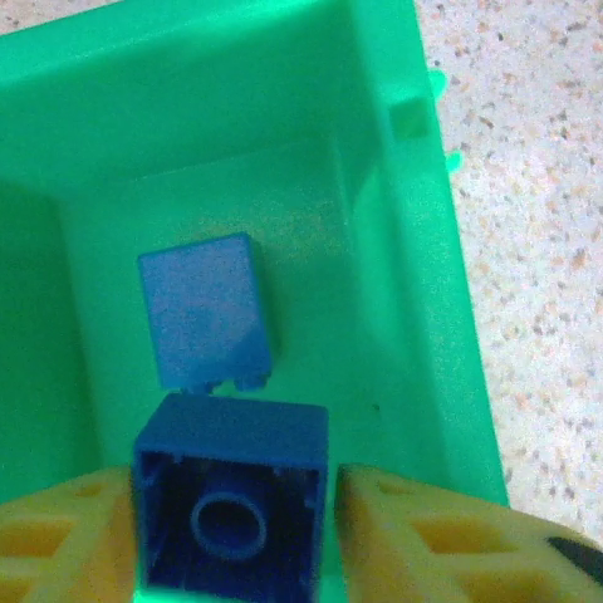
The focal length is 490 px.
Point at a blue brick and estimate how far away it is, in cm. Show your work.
Location: (230, 471)
Endpoints: (136, 490), (322, 506)
Span in pixels = √((322 − 136)² + (506 − 490)²) = 187 px
Real span ≈ 3.1 cm
Distance from the camera = focal length × real span ÷ span in pixels = 490 × 3.1 ÷ 187 = 8.1 cm
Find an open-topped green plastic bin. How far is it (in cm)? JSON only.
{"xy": [9, 168], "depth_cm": 13.9}
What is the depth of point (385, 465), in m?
0.155
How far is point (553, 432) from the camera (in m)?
0.150
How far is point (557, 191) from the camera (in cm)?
14.9
